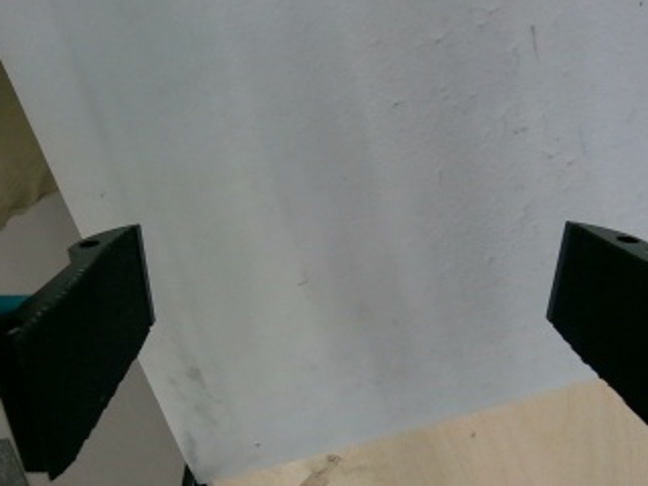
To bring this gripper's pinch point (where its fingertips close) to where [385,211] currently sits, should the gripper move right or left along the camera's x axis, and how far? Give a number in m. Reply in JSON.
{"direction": "right", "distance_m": 0.026}

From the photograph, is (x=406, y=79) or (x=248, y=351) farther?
(x=248, y=351)

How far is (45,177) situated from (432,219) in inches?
11.97

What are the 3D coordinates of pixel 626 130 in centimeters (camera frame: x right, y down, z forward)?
(14.5, -5.4, 21.5)

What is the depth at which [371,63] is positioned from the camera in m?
0.203

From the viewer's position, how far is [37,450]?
0.064m

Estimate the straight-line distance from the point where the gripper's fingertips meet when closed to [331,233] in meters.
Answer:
0.109

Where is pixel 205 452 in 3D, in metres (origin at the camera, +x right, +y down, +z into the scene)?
(-0.068, 0.120, 0.248)

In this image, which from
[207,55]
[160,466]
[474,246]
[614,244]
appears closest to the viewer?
[614,244]

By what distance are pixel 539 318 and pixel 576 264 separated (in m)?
0.157

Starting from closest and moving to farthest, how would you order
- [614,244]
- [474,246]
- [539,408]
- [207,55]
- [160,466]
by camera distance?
[614,244] → [207,55] → [474,246] → [539,408] → [160,466]

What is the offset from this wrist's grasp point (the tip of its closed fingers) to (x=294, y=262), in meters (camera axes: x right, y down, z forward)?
(-0.019, 0.003, 0.111)

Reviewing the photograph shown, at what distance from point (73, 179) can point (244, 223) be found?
8.6 cm

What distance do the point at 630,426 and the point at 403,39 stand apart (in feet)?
0.845

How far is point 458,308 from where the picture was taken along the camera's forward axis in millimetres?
233

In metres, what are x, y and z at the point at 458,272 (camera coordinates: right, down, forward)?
(0.069, 0.015, 0.228)

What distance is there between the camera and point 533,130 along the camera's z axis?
0.214 m

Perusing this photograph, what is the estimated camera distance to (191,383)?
0.238 metres

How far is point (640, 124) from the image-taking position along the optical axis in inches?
8.46

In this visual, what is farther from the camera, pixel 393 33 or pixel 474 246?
pixel 474 246

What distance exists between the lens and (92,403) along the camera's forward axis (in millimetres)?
77

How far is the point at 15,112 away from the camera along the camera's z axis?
1.043 ft

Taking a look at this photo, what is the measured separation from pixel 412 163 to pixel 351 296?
7.4cm

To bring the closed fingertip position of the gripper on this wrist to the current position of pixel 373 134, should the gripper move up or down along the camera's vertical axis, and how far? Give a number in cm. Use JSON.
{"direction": "up", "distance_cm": 5.8}

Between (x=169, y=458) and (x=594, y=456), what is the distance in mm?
960

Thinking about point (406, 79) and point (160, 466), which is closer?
point (406, 79)

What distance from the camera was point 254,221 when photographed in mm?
218
